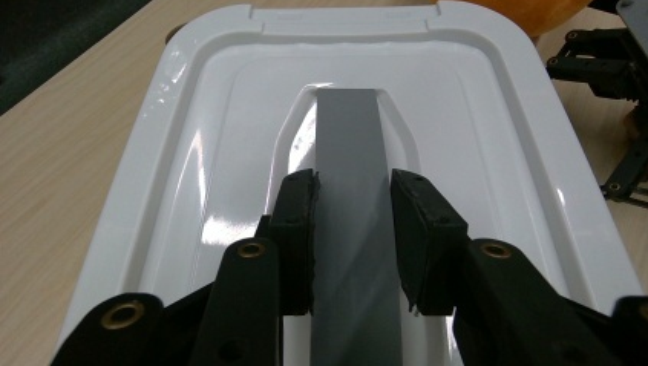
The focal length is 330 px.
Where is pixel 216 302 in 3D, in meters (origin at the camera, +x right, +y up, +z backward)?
(-0.018, -0.020, -0.056)

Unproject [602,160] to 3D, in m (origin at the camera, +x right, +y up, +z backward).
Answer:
(0.232, 0.019, -0.274)

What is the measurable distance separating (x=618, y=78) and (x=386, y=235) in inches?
9.49

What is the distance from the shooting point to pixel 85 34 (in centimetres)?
134.1

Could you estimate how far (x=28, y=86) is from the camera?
121.8cm

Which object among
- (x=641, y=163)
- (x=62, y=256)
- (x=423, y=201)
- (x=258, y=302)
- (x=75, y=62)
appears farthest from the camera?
(x=75, y=62)

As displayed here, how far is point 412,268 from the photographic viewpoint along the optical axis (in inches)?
3.24

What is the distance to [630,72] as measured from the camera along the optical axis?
0.723 ft

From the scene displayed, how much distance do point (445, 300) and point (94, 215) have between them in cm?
28.2

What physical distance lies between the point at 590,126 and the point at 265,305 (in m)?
0.346

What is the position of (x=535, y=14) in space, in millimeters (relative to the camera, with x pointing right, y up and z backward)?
(189, 151, -294)

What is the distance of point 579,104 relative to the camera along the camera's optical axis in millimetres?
302

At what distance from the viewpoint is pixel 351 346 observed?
0.271ft

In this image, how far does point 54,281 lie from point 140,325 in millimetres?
254

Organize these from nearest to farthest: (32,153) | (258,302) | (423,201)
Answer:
1. (258,302)
2. (423,201)
3. (32,153)

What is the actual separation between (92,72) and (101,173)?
13.1 cm

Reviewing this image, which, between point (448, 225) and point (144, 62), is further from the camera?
point (144, 62)

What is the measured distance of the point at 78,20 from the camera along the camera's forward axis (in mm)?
1384

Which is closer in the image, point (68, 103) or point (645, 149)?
point (645, 149)

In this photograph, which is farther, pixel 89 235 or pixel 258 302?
pixel 89 235

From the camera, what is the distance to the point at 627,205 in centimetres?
25.2

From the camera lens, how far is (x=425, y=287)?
0.253 ft

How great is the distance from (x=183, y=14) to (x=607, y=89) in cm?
41.3
